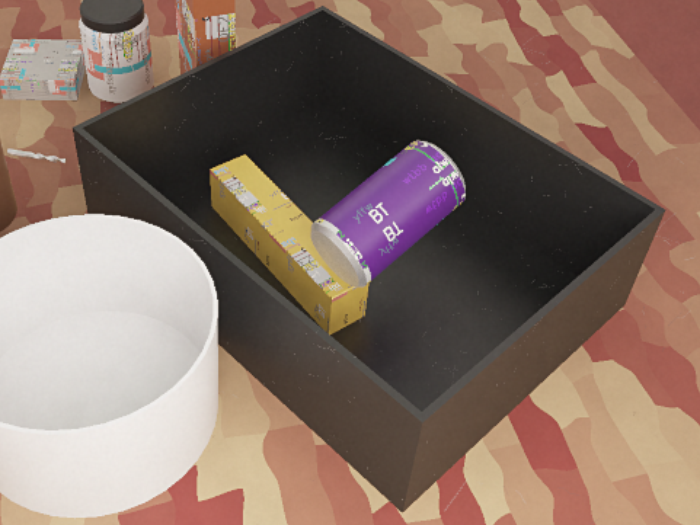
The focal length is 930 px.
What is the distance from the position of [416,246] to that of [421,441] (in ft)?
0.94

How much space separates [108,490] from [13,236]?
0.677 feet

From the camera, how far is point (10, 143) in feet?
3.11

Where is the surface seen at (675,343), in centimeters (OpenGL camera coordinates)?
(28.4, -7.1, -82.8)

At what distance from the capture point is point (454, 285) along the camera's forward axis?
85.2 cm

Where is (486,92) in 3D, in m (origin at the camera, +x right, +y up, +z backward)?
(0.156, 0.194, -1.061)

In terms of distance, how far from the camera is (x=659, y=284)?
2.873ft

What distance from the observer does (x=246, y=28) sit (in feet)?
3.67

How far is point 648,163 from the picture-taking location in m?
0.99

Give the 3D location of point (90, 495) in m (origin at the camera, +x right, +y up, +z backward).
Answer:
(-0.181, -0.163, -0.654)

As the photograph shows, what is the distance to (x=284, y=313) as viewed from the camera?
0.68 m

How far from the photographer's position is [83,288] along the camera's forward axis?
77.8 cm

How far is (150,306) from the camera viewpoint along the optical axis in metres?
0.79

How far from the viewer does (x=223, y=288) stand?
72.9 centimetres
